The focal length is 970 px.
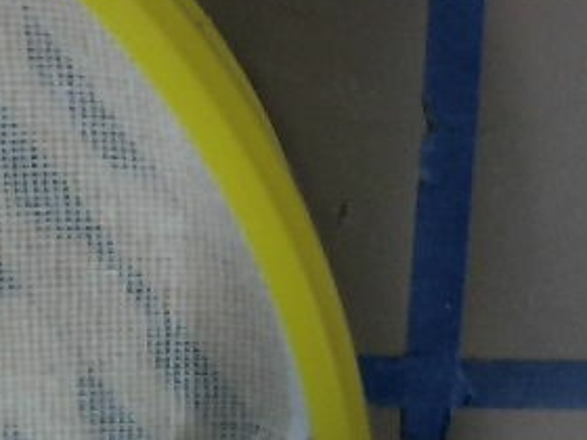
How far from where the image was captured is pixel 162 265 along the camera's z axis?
0.148m

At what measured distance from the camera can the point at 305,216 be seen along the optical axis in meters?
0.120

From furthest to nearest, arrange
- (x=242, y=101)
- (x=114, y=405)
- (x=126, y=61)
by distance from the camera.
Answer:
(x=114, y=405) > (x=126, y=61) > (x=242, y=101)

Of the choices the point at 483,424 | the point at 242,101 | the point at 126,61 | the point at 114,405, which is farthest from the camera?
the point at 483,424

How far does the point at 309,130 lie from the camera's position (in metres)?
0.171

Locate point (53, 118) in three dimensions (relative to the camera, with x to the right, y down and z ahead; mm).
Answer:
(-36, -15, 141)

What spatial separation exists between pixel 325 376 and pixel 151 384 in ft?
0.140

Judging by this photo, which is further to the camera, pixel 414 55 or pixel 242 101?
pixel 414 55

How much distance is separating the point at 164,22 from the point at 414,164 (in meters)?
0.075

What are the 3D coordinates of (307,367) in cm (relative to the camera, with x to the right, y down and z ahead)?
(0.2, 1.8, 12.2)

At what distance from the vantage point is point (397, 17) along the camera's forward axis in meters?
0.168

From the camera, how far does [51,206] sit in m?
0.146

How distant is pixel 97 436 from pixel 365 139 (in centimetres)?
6.8

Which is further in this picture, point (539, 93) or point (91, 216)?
point (539, 93)

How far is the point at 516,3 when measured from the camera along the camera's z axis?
0.169 metres

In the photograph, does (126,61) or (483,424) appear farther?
(483,424)

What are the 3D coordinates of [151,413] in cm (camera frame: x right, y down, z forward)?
(-2.3, 3.1, 15.7)

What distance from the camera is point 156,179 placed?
14.3 cm

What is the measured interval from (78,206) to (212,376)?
0.034 m

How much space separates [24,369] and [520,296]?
90mm

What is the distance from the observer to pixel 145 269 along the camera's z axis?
148 mm

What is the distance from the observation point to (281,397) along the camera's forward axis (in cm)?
14.9

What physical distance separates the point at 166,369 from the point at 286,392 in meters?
0.020
